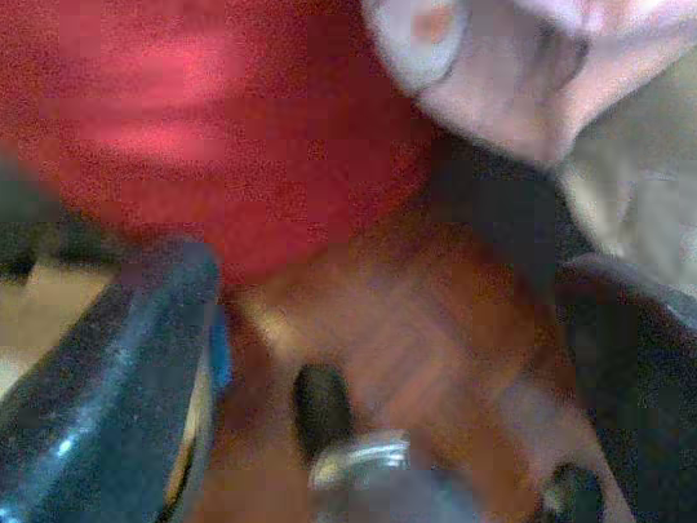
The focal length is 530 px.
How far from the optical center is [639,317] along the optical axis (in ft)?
0.248

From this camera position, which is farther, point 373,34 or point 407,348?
point 407,348

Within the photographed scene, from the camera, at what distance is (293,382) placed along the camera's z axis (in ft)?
2.161

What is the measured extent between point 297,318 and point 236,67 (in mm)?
433

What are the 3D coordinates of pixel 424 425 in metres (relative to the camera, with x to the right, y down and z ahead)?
(0.096, 0.209, 0.667)

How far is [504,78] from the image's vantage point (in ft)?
1.098

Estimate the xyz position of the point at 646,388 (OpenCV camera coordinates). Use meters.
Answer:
(0.042, 0.018, 0.074)

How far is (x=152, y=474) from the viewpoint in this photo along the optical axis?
7.1cm

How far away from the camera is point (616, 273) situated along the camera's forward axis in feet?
0.279

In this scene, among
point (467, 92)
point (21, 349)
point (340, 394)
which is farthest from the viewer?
point (340, 394)

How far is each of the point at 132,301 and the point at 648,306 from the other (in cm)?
7.3

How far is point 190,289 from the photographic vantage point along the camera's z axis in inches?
3.30

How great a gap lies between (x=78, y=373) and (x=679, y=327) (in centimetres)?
7.7

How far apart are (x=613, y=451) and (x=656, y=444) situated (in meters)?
0.011

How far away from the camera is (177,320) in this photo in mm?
78

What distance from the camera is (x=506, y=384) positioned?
2.258 ft

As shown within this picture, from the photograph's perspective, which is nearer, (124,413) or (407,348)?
(124,413)

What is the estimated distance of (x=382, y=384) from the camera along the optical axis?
0.670 metres

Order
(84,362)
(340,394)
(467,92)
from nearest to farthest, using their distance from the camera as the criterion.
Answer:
(84,362)
(467,92)
(340,394)

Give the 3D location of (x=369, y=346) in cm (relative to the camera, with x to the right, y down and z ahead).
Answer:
(2.7, 11.0, 67.7)

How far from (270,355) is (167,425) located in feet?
1.955

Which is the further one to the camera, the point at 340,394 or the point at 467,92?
the point at 340,394

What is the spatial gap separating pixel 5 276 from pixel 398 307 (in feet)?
1.440
